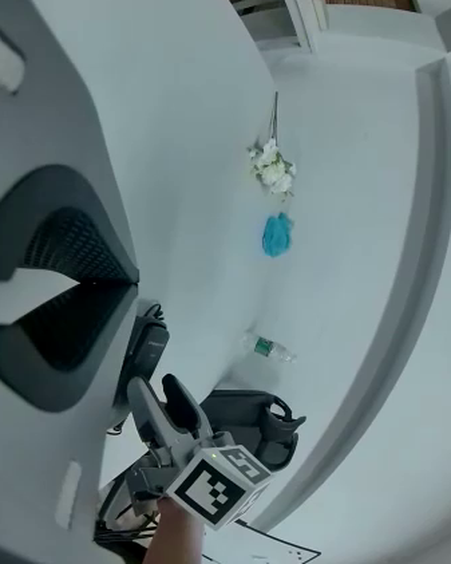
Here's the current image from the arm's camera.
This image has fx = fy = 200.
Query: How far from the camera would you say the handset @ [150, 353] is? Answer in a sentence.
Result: Measured from the camera, the handset @ [150, 353] is 26.0 centimetres away.
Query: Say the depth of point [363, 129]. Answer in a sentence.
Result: From the look of it, point [363, 129] is 74.3 centimetres from the camera.
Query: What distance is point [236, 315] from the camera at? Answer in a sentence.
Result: The z-distance from the camera to point [236, 315] is 65.7 centimetres.
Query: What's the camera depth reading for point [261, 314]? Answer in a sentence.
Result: The scene depth at point [261, 314] is 94.2 centimetres.
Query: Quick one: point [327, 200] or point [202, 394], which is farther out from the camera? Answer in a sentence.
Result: Out of point [202, 394] and point [327, 200], the one further from the camera is point [327, 200].
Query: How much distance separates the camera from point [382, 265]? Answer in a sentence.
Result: Point [382, 265] appears at a camera distance of 81.3 centimetres.
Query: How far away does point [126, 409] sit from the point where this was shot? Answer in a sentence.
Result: Point [126, 409] lies at roughly 24.7 centimetres from the camera.
